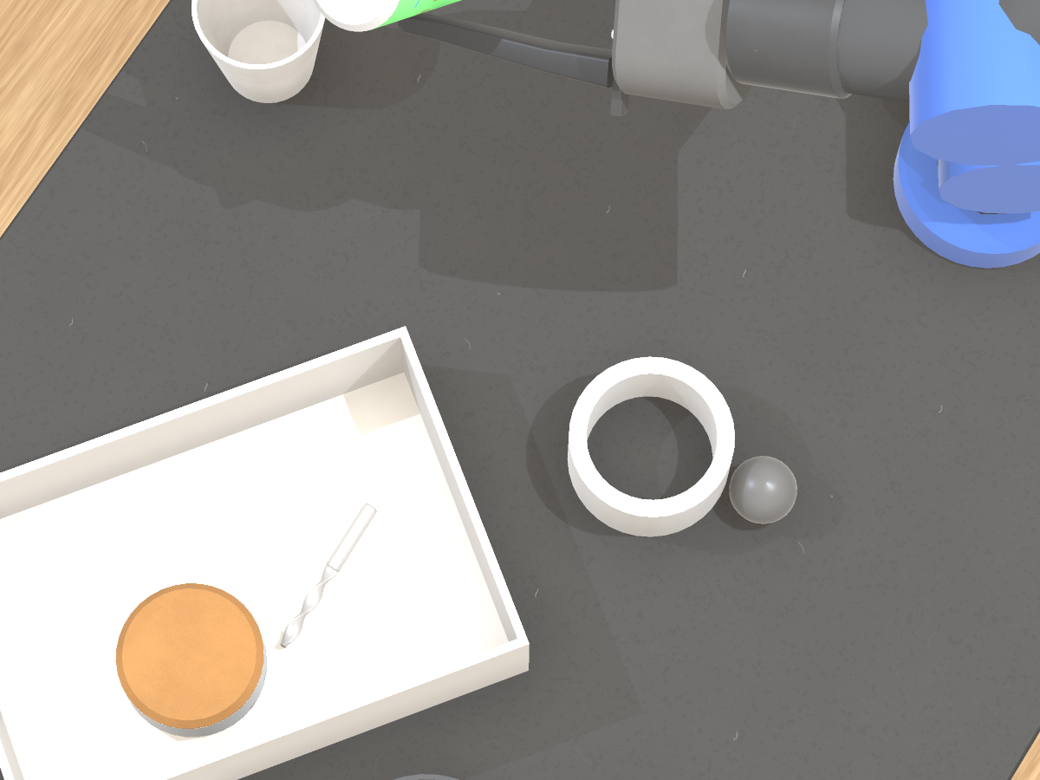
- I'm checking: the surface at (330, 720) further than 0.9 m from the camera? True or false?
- true
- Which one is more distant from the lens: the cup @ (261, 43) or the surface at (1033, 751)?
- Of the cup @ (261, 43) and the surface at (1033, 751), the more distant from the viewpoint is the surface at (1033, 751).
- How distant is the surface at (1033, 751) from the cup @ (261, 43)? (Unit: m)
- The segment joining the cup @ (261, 43) and the surface at (1033, 751) has a length of 1.04 m.
